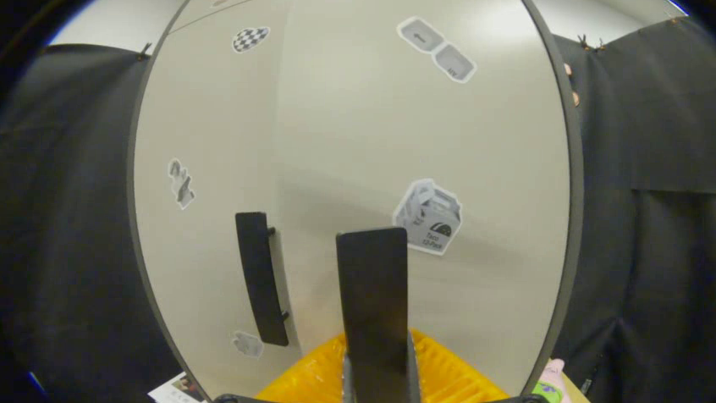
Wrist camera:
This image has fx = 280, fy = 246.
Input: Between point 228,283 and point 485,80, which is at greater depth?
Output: point 228,283
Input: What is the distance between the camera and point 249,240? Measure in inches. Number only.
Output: 8.6
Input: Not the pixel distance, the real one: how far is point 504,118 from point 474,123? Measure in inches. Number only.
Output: 1.3
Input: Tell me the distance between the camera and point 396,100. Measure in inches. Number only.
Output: 7.5
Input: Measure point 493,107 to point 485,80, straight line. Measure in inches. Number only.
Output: 1.1
